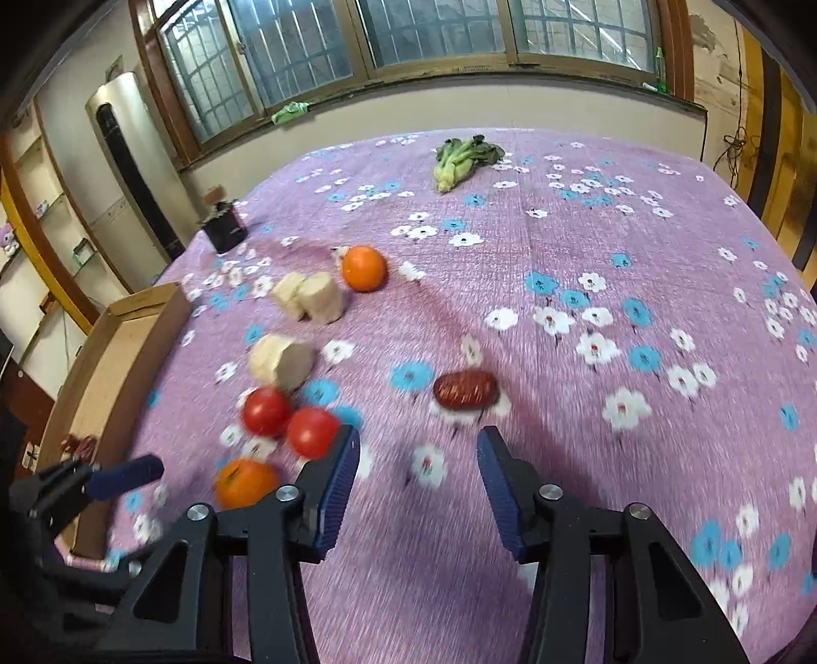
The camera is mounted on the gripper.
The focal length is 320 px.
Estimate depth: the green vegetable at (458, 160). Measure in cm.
32.6
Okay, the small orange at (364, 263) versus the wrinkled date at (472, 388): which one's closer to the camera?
wrinkled date
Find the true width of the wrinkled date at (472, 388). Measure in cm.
1.9
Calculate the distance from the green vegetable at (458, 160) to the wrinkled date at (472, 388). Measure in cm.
30.5
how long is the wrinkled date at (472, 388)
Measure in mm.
32
